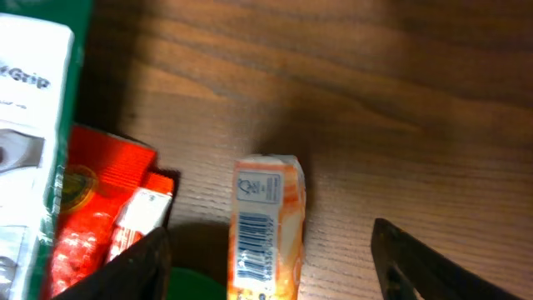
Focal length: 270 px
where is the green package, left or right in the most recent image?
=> left
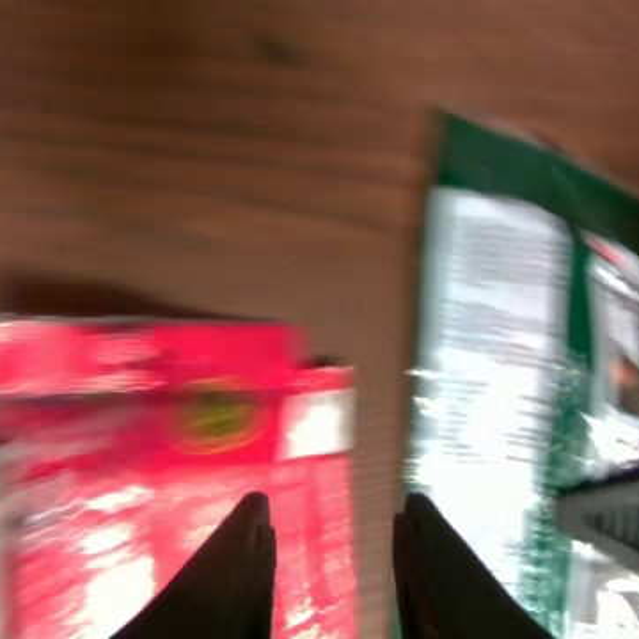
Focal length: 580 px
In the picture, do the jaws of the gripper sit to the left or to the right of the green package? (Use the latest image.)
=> left
